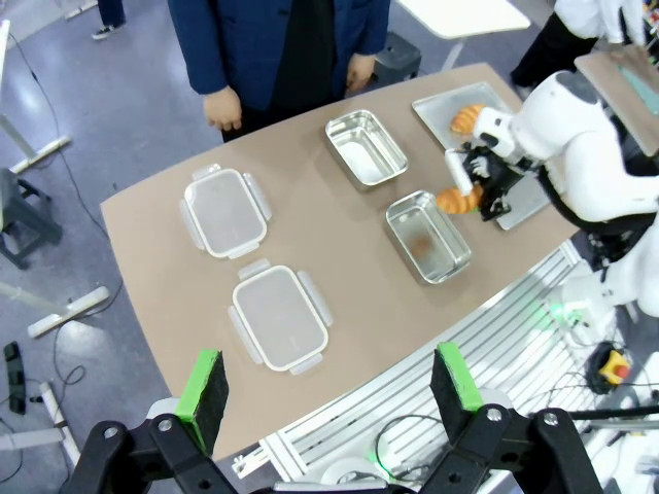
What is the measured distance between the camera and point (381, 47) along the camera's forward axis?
3.113 ft

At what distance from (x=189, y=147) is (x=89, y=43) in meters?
1.464

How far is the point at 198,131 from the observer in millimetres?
1866

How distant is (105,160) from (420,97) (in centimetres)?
168.2

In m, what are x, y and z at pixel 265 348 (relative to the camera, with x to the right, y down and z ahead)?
(-0.120, 0.179, 0.677)

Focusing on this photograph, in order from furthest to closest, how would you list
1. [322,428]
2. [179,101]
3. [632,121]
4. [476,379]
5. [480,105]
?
[179,101] > [632,121] > [480,105] > [476,379] > [322,428]

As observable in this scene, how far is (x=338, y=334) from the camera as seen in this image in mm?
703

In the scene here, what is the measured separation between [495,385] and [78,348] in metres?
1.685

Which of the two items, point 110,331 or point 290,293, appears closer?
point 290,293

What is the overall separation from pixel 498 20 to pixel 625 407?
147.4 centimetres

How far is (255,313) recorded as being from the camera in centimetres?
69.7

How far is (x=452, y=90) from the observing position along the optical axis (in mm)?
959

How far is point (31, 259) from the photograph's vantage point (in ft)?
4.943

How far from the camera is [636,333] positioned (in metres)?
1.813

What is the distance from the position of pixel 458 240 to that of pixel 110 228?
2.449 ft

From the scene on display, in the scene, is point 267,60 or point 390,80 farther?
point 390,80

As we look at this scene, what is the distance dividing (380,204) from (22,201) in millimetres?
1570

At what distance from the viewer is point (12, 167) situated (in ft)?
5.384

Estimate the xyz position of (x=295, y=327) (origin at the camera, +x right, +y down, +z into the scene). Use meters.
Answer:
(-0.065, 0.143, 0.697)

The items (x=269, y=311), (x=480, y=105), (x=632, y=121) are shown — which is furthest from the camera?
(x=632, y=121)

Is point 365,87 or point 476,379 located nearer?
point 476,379

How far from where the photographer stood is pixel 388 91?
0.931 metres

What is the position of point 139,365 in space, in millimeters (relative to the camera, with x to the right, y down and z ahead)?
(-832, 497, 1442)
